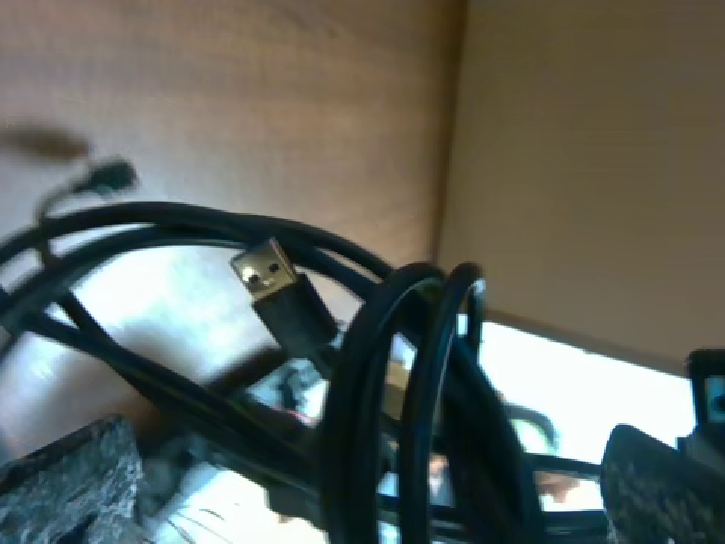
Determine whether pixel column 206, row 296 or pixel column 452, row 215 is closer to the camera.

Pixel column 206, row 296.

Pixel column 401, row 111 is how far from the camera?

64.4 cm.

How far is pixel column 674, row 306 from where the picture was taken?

73.2 cm.

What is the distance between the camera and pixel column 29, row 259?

29.2 cm.

